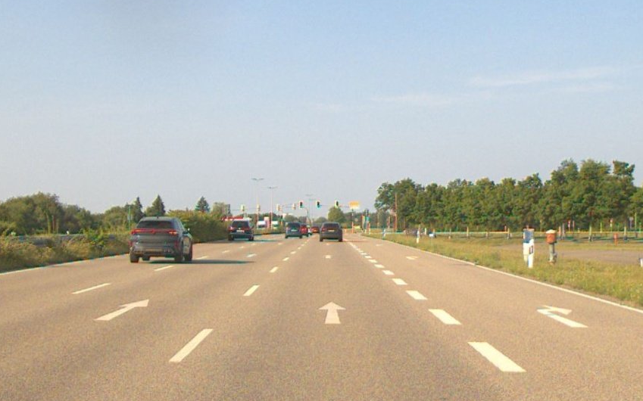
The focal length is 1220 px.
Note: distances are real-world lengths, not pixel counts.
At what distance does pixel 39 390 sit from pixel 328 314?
9366 mm

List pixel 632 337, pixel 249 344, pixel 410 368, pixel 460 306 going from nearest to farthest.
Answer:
pixel 410 368 < pixel 249 344 < pixel 632 337 < pixel 460 306

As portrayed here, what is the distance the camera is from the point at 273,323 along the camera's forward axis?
18.3 metres

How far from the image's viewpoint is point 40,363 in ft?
42.7

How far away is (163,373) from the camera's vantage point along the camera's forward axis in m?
12.3

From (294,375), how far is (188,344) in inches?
131

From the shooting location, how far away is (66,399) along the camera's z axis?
10.5 m

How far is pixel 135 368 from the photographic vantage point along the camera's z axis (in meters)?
12.6

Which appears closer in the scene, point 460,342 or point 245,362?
point 245,362

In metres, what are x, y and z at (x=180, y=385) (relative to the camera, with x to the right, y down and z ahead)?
(-1.32, 1.65, 11.49)

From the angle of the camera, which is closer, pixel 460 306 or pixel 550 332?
pixel 550 332

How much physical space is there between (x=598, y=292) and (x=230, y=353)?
14.8 m

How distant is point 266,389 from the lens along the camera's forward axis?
1128cm

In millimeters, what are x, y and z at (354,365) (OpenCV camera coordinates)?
(361, 1685, 13037)

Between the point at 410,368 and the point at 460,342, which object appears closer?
the point at 410,368

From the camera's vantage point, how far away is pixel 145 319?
61.2 ft

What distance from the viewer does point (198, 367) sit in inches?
504

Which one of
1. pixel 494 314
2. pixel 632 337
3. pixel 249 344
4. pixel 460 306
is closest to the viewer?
pixel 249 344

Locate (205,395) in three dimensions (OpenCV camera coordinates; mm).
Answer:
(-1006, 1624, 10668)

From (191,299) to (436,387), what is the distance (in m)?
12.9

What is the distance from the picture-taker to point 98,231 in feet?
172

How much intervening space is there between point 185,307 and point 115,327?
162 inches

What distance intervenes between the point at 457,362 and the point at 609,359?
1838 mm
